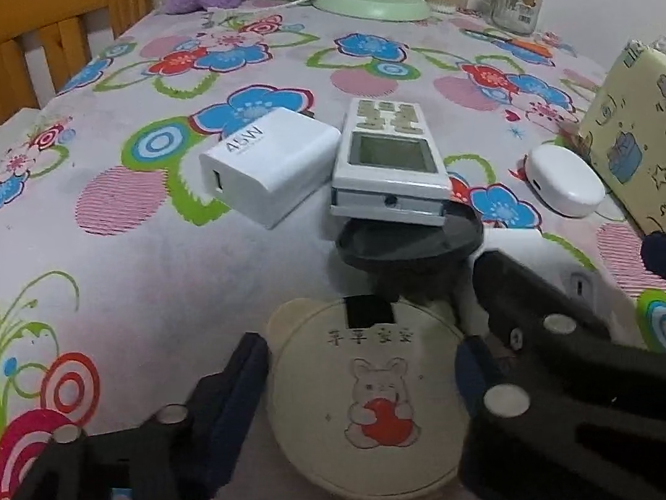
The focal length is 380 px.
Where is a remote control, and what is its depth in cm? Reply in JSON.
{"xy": [390, 174], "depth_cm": 14.1}
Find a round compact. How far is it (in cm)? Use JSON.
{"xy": [366, 411], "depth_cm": 11.2}
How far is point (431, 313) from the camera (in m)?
0.135
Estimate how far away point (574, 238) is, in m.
0.185
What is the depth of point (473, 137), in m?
0.242
